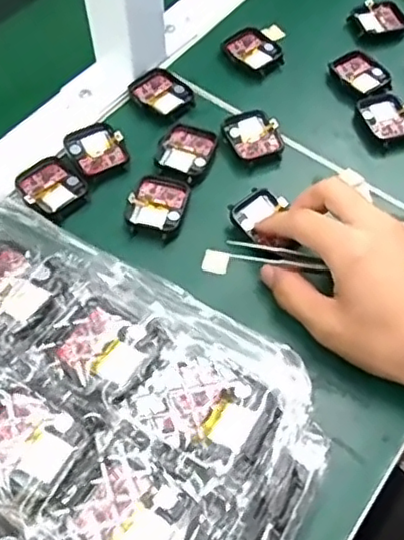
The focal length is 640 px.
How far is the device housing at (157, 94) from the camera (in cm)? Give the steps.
Edges: (138, 77), (182, 113)
Physical size ≈ 4.3 cm
Size in pixels = √((182 - 138)² + (113 - 77)²) = 57 px
Distance = focal length × physical size / size in pixels = 640 × 4.3 / 57 = 48.3 cm
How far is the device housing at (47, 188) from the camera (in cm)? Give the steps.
Edges: (32, 166), (70, 211)
Physical size ≈ 4.0 cm
Size in pixels = √((70 - 32)² + (211 - 166)²) = 59 px
Distance = focal length × physical size / size in pixels = 640 × 4.0 / 59 = 43.4 cm
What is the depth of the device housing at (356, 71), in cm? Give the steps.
Edges: (338, 57), (382, 91)
Physical size ≈ 4.3 cm
Size in pixels = √((382 - 338)² + (91 - 57)²) = 56 px
Distance = focal length × physical size / size in pixels = 640 × 4.3 / 56 = 49.1 cm
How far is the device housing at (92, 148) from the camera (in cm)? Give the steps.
Edges: (69, 160), (123, 137)
Physical size ≈ 4.1 cm
Size in pixels = √((123 - 69)² + (160 - 137)²) = 59 px
Distance = focal length × physical size / size in pixels = 640 × 4.1 / 59 = 44.5 cm
